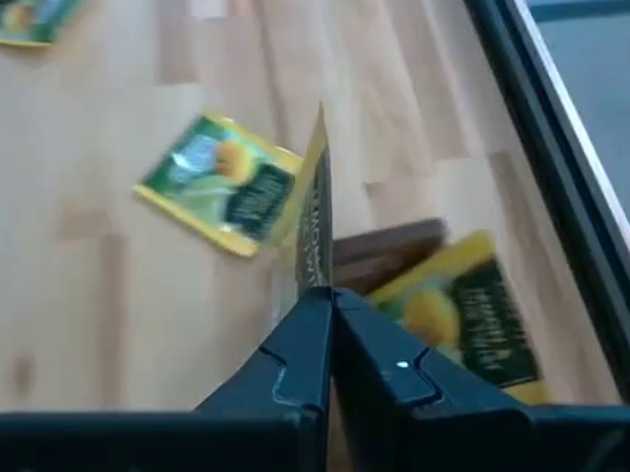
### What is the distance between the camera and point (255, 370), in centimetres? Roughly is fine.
7cm

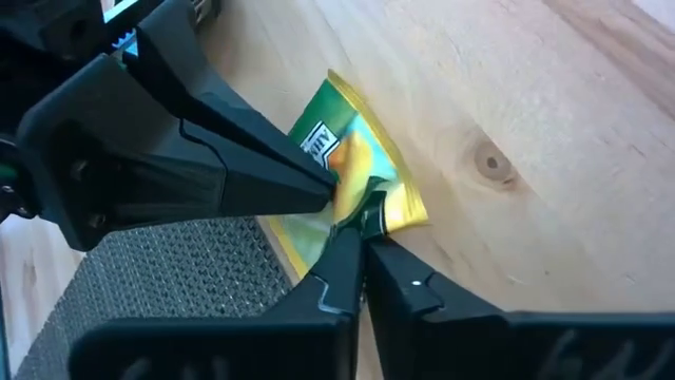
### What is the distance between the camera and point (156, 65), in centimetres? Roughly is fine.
10cm

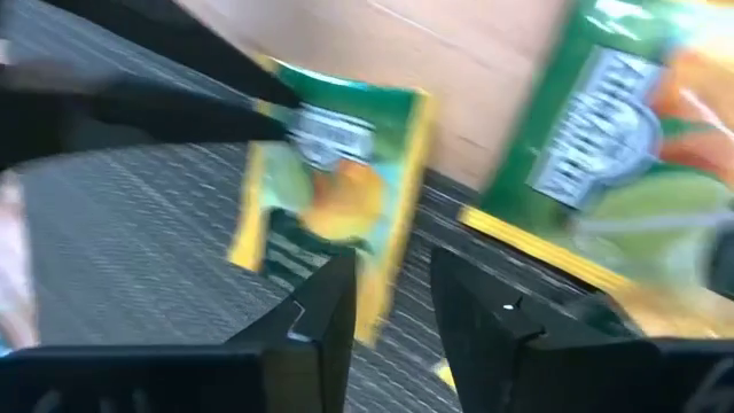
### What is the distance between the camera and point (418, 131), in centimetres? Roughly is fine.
10cm

